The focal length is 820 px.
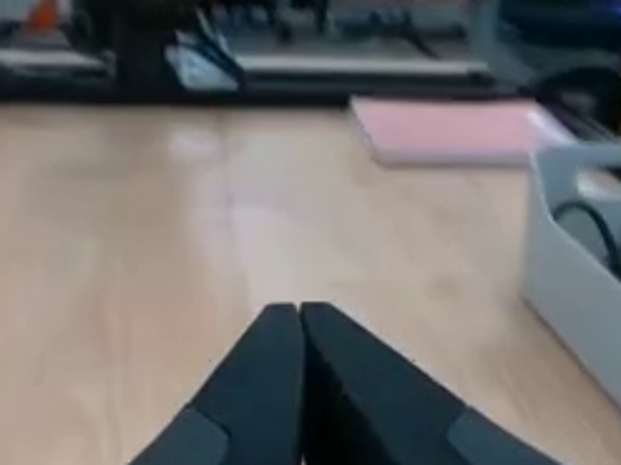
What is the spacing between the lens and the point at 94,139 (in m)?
0.63

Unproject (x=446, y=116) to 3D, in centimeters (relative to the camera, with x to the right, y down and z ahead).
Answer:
(11.4, -10.0, 71.7)

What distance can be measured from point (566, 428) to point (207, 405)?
0.33 meters

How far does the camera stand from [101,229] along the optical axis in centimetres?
49.4

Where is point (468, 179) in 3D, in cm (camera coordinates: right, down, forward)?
(11.4, -3.9, 61.9)

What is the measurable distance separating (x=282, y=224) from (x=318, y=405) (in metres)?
0.44

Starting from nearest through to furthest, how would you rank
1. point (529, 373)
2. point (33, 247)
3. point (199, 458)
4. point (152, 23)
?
point (199, 458) < point (529, 373) < point (33, 247) < point (152, 23)

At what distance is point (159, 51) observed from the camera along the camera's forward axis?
704 millimetres

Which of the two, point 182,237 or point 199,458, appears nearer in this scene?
point 199,458

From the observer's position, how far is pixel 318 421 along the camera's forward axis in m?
0.09

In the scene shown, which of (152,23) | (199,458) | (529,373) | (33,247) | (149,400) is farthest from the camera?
(152,23)

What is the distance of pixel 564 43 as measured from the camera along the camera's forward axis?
10.950 feet

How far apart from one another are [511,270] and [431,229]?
0.06 meters

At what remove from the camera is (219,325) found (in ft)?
1.36

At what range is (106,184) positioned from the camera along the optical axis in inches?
21.87

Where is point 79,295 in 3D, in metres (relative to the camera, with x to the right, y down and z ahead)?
(-0.124, 0.034, 0.427)

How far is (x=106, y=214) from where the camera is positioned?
0.51 metres

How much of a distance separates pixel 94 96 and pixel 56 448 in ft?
1.42

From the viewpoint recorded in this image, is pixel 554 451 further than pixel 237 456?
Yes

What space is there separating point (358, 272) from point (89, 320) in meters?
0.16

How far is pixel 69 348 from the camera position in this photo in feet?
1.26

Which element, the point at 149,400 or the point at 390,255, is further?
the point at 390,255

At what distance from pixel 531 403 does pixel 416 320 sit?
76 mm
